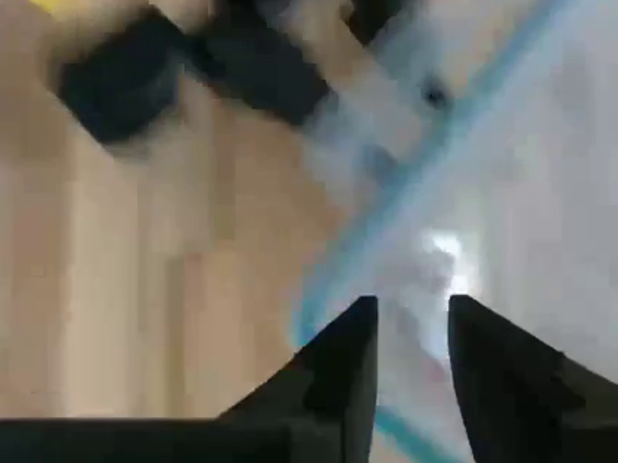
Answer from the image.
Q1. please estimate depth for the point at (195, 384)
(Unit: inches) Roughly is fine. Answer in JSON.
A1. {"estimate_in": 9}

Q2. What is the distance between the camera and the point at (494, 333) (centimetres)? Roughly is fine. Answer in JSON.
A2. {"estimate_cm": 8}

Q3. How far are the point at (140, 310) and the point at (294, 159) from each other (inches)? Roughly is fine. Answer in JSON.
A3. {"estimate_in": 4}

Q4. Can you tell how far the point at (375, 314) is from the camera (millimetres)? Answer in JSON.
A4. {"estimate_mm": 93}

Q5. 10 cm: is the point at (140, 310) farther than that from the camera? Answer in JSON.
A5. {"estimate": true}

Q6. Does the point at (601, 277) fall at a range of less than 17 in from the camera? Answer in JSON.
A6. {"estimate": true}

